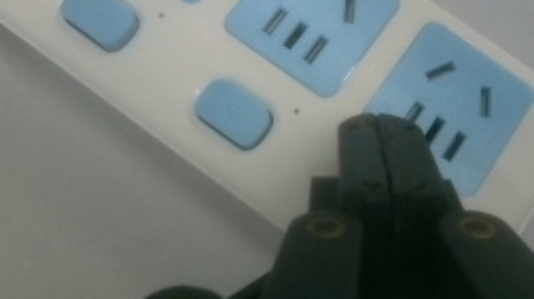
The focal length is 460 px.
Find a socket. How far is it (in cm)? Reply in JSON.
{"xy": [454, 109], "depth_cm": 11.6}
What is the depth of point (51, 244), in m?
0.132
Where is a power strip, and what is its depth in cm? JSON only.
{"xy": [98, 28], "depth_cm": 11.3}
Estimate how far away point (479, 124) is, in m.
0.116
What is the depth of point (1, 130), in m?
0.137
